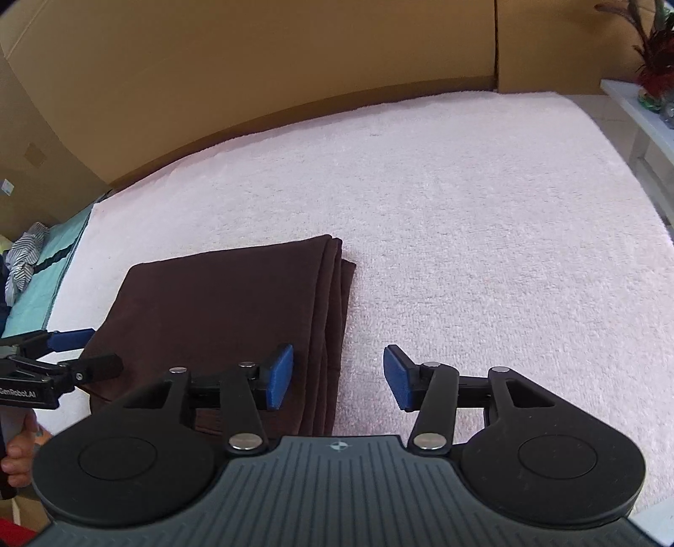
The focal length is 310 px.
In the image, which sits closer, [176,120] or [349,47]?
[349,47]

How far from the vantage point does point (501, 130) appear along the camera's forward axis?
0.262m

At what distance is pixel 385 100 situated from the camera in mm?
312

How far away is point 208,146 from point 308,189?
198 mm

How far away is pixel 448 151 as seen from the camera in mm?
265

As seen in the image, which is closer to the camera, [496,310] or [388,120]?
[496,310]

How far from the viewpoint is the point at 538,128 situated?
0.822 ft

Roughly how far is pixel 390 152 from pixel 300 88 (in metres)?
0.130

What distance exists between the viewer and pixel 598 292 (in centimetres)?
16.1

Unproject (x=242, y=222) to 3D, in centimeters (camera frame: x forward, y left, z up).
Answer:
(29.0, 9.4, 5.7)

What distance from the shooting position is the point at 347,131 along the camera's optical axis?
0.321m

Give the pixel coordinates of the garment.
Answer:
(228, 312)

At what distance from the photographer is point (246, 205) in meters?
0.303

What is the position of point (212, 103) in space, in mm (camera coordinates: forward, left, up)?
(310, 153, 213)

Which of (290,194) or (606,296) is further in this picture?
(290,194)

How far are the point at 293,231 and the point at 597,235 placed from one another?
9.89 inches

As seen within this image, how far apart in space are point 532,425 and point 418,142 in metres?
0.284

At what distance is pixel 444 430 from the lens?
0.061 m
